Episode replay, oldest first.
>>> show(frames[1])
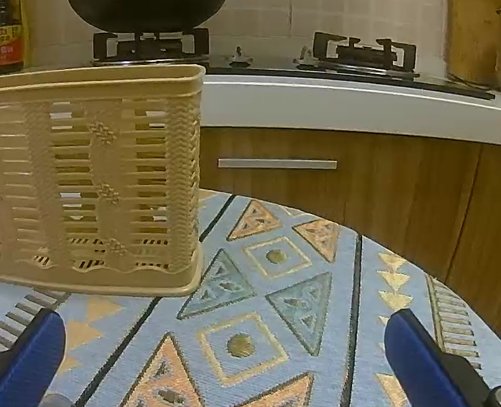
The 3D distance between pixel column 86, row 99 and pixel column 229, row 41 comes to 0.839 meters.
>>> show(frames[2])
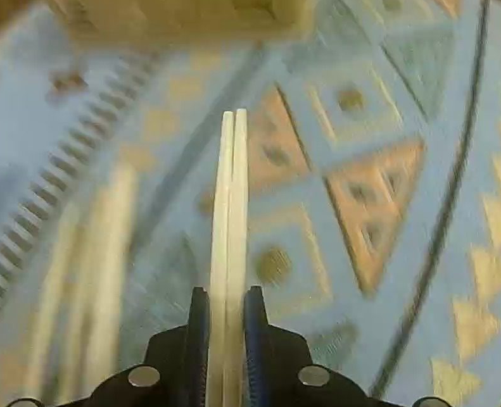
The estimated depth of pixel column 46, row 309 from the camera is 0.181 meters.
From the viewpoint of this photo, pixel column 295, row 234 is 0.178 meters away.
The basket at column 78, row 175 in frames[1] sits 0.218 meters from the camera.
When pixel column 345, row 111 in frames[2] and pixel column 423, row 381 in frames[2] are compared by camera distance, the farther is pixel column 345, row 111 in frames[2].
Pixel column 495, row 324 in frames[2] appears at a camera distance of 0.143 meters.
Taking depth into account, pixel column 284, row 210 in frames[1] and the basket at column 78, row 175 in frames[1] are 0.223 meters apart.
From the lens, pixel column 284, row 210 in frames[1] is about 0.392 meters away.
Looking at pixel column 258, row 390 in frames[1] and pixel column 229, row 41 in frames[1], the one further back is pixel column 229, row 41 in frames[1].
